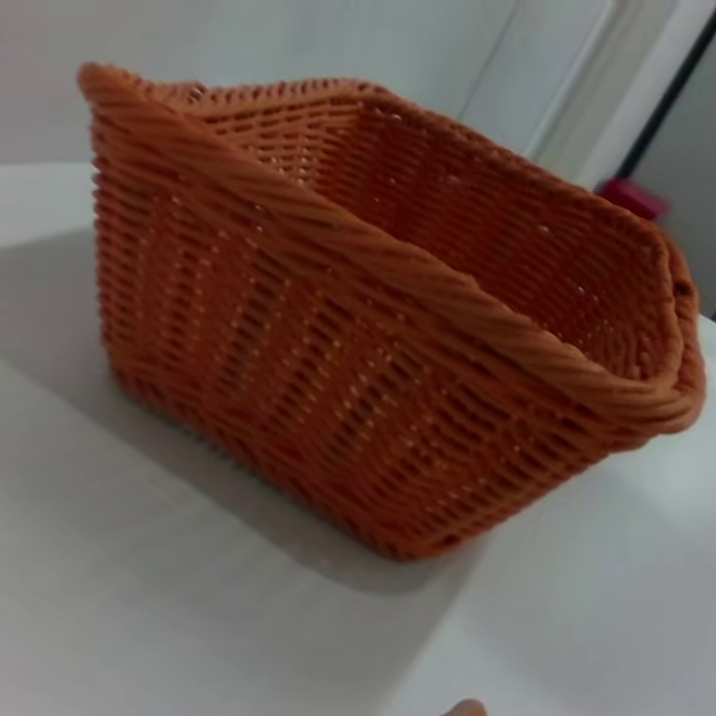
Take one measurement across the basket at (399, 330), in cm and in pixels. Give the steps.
True size ≈ 17.6 cm
Opposite edges: (96, 169), (634, 448)
Apparent size = sqrt((634 - 96)^2 + (448 - 169)^2) = 606 px
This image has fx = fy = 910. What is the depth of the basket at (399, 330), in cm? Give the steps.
Distance = focal length * true size / apparent size = 910 * 17.6 / 606 = 26.4 cm
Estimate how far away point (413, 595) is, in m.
0.292
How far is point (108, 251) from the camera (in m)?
0.295
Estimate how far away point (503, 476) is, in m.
0.258
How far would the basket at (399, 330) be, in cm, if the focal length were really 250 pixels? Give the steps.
Distance = focal length * true size / apparent size = 250 * 17.6 / 606 = 7.3 cm
